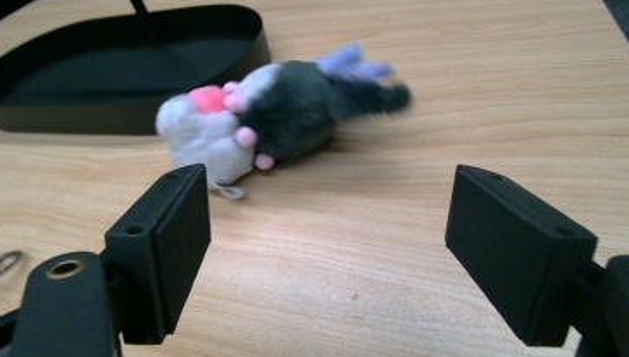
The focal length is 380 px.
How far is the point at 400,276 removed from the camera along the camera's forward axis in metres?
0.16

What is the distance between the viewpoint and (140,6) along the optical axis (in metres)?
0.35

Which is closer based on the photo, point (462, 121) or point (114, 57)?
point (462, 121)

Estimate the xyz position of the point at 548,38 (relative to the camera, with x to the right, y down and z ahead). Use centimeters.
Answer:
(16.2, -9.7, 26.4)

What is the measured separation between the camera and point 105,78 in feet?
1.15

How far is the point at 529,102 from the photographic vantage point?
0.731 feet

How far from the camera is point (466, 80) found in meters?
0.25

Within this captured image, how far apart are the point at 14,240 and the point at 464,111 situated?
0.28 m

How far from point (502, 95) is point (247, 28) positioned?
8.92 inches

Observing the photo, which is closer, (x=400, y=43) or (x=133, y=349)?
(x=133, y=349)

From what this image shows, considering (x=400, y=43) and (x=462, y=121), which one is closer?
(x=462, y=121)

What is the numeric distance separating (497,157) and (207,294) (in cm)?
16.0

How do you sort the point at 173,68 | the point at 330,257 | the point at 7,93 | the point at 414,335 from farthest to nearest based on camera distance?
the point at 7,93, the point at 173,68, the point at 330,257, the point at 414,335

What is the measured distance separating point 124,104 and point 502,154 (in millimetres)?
238

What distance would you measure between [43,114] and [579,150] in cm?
36.0

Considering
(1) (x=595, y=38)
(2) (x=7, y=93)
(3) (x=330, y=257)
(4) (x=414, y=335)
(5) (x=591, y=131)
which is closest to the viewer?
(4) (x=414, y=335)

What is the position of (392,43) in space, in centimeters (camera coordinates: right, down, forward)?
(6.1, -10.6, 29.8)

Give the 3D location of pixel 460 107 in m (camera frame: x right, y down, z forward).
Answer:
(0.088, -0.043, 0.230)

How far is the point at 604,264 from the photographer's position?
0.492 feet

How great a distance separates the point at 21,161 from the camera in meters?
0.28

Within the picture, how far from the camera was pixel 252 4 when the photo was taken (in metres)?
0.42

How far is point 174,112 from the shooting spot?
19.0 centimetres

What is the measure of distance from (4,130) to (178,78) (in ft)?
0.53
